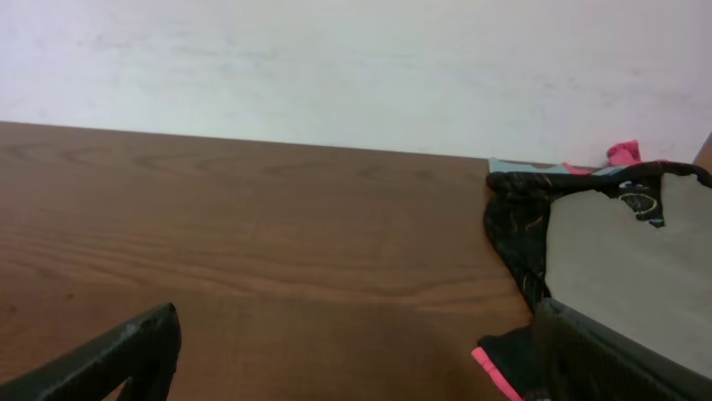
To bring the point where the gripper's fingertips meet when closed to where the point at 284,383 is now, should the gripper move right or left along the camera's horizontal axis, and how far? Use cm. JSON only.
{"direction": "left", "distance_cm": 4.8}

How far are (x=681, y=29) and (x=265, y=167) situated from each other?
2.057 ft

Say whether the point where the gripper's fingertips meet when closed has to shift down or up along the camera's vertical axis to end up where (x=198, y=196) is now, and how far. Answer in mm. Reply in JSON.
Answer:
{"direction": "up", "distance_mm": 38}

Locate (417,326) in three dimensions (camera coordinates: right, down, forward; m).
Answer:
(0.055, 0.108, 0.304)

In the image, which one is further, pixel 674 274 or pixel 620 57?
pixel 620 57

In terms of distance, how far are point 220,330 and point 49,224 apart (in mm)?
260

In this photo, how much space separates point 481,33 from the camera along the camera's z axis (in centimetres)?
52.1

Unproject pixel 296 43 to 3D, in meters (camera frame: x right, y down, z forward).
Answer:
(-0.084, -0.232, 0.540)

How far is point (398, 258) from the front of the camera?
1.242 feet

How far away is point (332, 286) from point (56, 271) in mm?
256

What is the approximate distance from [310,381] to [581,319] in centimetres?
22.0

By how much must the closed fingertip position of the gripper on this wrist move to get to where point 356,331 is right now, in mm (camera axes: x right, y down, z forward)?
(3, 74, 202)

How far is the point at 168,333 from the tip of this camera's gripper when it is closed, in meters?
0.047

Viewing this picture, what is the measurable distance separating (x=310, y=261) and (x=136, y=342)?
11.43 inches

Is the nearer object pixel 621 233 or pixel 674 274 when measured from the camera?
pixel 674 274

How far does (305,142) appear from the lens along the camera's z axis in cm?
61.7

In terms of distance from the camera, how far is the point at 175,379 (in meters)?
0.252

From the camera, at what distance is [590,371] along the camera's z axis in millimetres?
72

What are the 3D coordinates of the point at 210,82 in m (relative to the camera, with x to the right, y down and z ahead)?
(-0.227, -0.185, 0.574)

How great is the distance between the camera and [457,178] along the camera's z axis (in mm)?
547

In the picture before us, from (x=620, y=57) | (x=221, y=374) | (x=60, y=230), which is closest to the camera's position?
(x=221, y=374)

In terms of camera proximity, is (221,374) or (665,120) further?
(665,120)

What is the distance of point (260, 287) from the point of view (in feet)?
1.088

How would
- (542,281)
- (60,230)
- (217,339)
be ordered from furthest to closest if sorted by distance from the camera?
(60,230) > (542,281) > (217,339)

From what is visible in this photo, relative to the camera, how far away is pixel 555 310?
8.7 centimetres

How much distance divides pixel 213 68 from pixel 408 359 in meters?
0.508

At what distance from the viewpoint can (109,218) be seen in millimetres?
406
